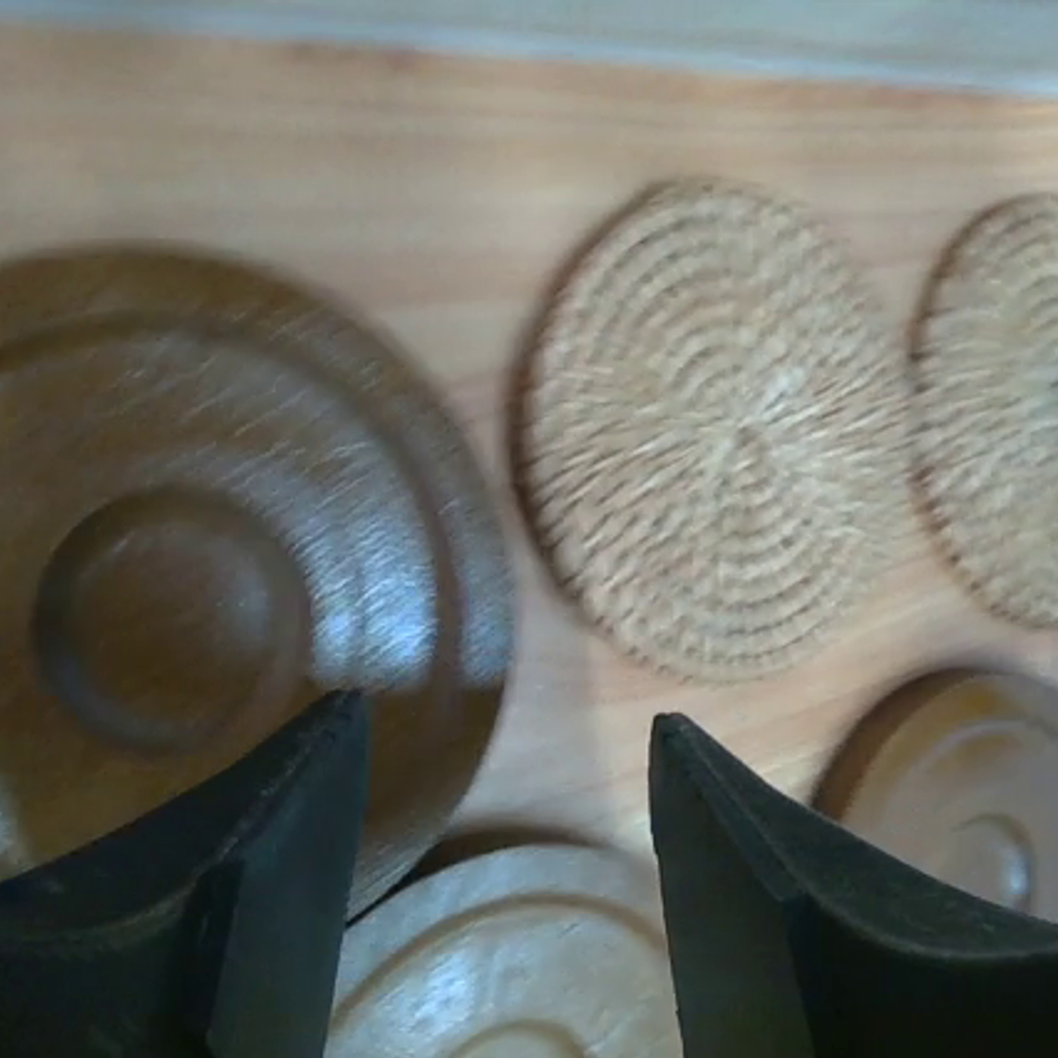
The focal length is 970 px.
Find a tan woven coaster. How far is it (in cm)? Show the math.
Pixel: (1054, 408)
Edges: (1054, 194), (1054, 624)
Size in the image = 624 - 194 = 430 px
Real size ≈ 10.8 cm
Distance = focal length · real size / size in the image = 970 · 10.8 / 430 = 24.4 cm
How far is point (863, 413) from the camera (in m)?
0.208
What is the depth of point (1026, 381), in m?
0.233
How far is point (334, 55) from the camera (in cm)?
15.9
